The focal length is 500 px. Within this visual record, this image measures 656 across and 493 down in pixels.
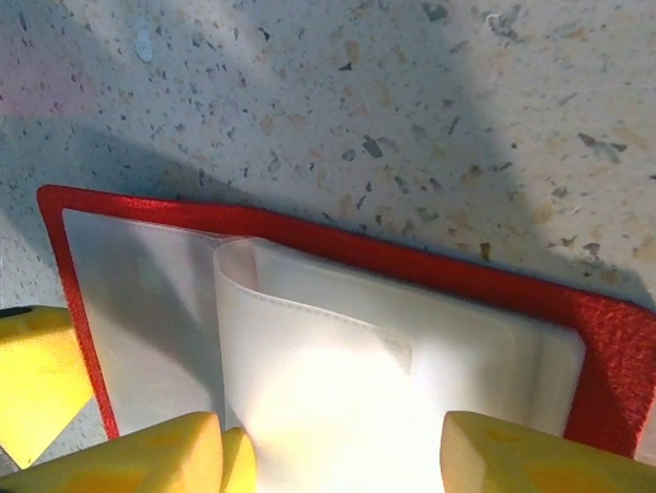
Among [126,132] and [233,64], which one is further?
[126,132]

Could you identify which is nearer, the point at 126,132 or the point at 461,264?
the point at 461,264

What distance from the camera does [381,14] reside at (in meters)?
0.088

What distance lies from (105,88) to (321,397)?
108 millimetres

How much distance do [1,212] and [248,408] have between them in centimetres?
17.6

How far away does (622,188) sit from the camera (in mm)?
75

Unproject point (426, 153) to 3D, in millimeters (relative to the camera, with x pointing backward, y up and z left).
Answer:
(-92, 17, -18)

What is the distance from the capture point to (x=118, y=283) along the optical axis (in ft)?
0.478

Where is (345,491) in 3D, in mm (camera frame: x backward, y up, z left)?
(-119, -60, -4)

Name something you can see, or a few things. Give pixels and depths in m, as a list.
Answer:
- curled sleeve page [334,363]: 0.108 m
- holder [619,350]: 0.080 m

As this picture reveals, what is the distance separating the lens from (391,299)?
9.8 cm

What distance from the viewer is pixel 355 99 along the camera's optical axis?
3.83 inches

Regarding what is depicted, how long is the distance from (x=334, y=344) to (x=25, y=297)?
0.679ft

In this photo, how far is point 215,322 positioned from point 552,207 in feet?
0.286

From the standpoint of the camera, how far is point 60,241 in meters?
0.151

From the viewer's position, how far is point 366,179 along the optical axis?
4.00 inches

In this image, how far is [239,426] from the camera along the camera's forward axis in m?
0.131

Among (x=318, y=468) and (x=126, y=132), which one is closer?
(x=318, y=468)
